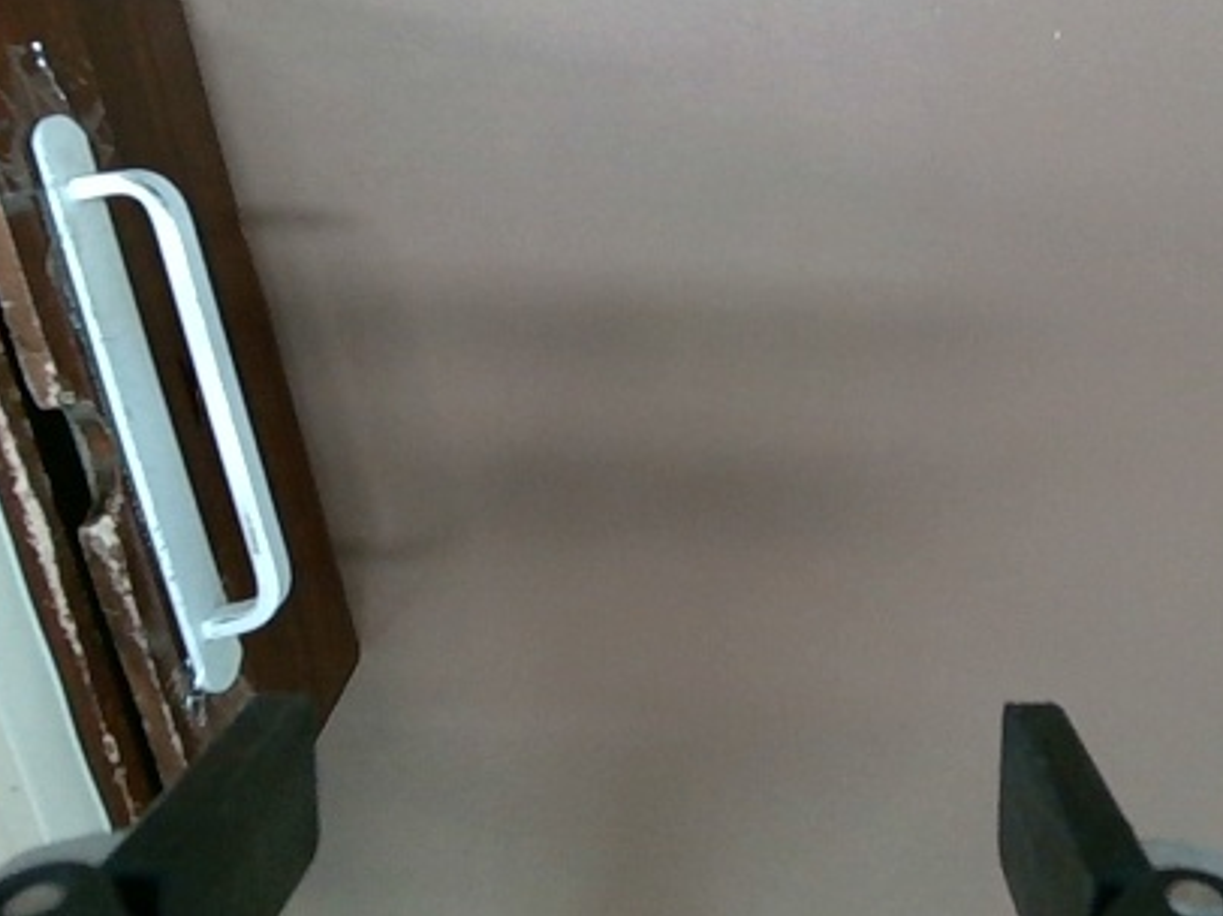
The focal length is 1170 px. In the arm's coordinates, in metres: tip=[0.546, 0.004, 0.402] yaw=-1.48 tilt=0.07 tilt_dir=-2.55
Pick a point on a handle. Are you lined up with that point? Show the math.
Handle: pixel (170, 423)
Spot straight below the gripper: (674, 204)
Offset right in the image ≈ -0.185 m
Offset up in the image ≈ -0.054 m
Image right, in the arm's axes = (cos(yaw), sin(yaw)) = (cos(-1.48), sin(-1.48)) = (0.091, -0.996)
Image up, in the arm's axes = (-sin(yaw), cos(yaw)) = (0.996, 0.091)
Move = offset right × image right + offset up × image up = -0.185 × (0.091, -0.996) + (-0.054) × (0.996, 0.091) = (-0.071, 0.179) m
Goal = tip + move = (0.546, 0.004) + (-0.071, 0.179) = (0.475, 0.183) m
Distance to move = √((-0.071)² + 0.179²) = 0.193 m
Lined up (within 0.02 m)? 0.193 ≥ 0.02, so no
